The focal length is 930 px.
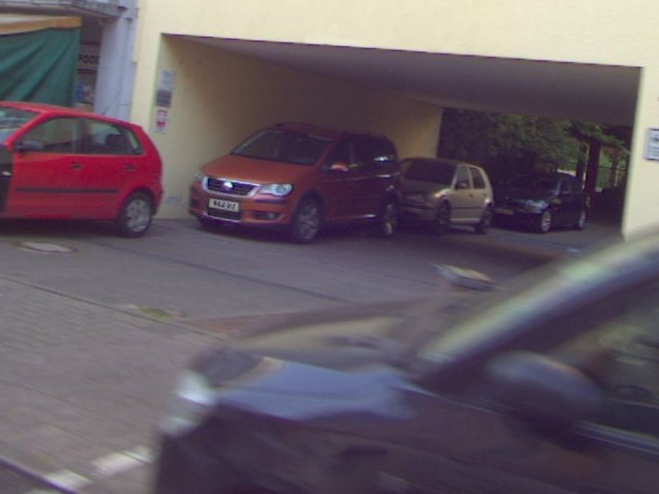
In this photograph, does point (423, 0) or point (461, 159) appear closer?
point (423, 0)

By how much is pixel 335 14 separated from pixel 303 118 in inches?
197

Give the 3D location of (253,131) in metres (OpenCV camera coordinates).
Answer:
(-1.27, -1.88, 15.66)

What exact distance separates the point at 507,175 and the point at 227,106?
1240 centimetres

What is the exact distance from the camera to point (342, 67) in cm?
1444

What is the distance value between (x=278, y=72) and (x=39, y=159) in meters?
6.27

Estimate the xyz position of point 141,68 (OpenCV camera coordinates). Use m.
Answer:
(-2.75, -2.54, 13.59)

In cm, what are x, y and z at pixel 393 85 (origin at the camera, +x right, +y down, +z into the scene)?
(117, -282, 1664)

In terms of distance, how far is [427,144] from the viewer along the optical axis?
2109 centimetres

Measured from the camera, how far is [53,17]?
13.6m

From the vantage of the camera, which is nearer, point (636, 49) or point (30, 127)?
point (636, 49)

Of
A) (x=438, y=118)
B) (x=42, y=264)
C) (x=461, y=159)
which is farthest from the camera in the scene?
(x=461, y=159)

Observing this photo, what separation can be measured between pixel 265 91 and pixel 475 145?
347 inches

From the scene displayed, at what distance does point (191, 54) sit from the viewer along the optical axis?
1404cm

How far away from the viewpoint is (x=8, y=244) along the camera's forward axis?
33.0 feet

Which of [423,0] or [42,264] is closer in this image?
[42,264]

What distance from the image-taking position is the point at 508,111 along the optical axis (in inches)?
767

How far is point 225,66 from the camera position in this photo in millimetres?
14769

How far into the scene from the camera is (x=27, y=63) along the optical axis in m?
12.7

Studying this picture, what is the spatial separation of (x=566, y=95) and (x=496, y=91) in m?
1.34

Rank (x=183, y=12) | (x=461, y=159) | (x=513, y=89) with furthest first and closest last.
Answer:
(x=461, y=159), (x=513, y=89), (x=183, y=12)

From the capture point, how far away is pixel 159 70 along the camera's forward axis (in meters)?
13.5

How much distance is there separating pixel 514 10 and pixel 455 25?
0.75m
